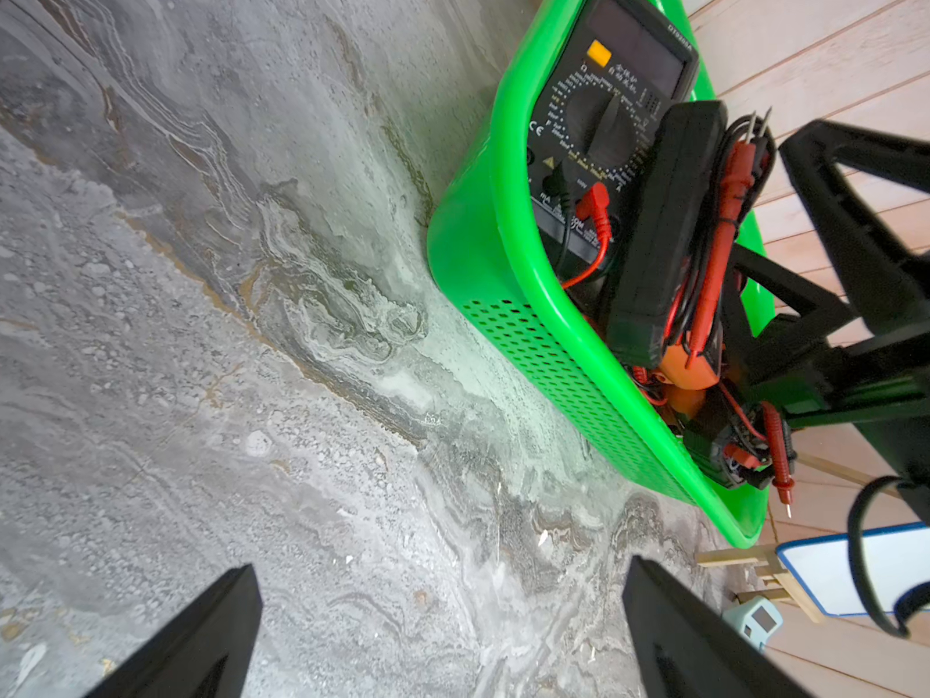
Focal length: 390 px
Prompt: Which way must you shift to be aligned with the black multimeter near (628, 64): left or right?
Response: right

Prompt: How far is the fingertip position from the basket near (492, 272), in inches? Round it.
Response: 5 in

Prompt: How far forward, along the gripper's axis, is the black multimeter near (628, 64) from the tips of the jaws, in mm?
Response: 198 mm

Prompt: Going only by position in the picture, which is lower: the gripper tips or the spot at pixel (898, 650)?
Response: the spot at pixel (898, 650)

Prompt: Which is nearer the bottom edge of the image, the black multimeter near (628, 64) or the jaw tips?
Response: the jaw tips

